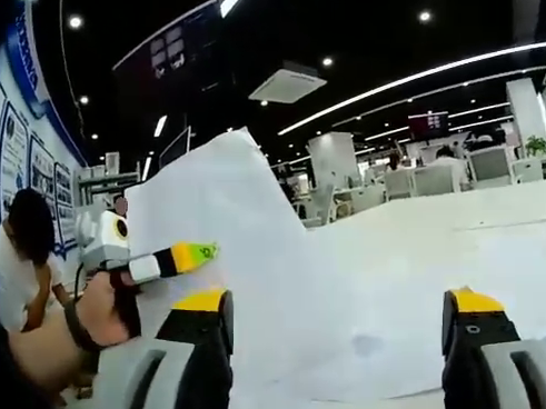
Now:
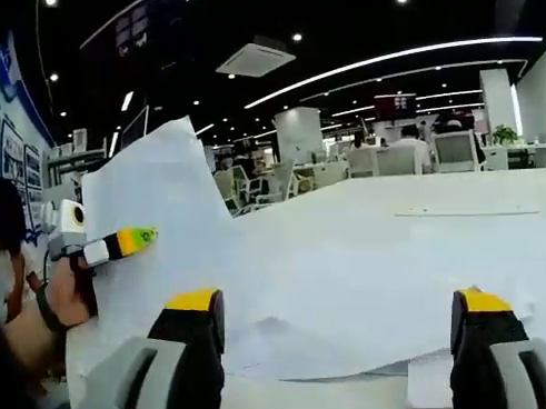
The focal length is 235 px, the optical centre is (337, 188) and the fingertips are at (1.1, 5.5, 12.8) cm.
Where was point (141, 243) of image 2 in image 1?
[200, 260]
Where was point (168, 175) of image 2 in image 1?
[227, 187]
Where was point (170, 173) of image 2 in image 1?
[229, 185]
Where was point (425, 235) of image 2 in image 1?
[473, 248]
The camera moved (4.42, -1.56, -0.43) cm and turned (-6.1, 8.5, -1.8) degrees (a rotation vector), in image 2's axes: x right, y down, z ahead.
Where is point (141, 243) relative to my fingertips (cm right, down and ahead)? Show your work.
In image 1: (200, 260)
Lens distortion: too large to triangulate
Depth by eye ≈ 18.5 cm
Right of the camera ≈ -21.5 cm
Down from the camera ≈ 6.0 cm
Offset = (right, down, depth) − fingertips = (-21.5, 6.0, 18.5) − (1.1, 5.5, 12.8) = (-22.6, 0.5, 5.7) cm
Would closing now pinch that exact spot? no
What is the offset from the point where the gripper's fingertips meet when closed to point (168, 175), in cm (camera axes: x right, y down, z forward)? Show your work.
In image 1: (227, 187)
Lens distortion: too large to triangulate
Depth by eye ≈ 24.5 cm
Right of the camera ≈ -21.8 cm
Down from the camera ≈ -1.8 cm
Offset = (right, down, depth) − fingertips = (-21.8, -1.8, 24.5) − (1.1, 5.5, 12.8) = (-22.9, -7.3, 11.7) cm
Would closing now pinch that exact spot? no
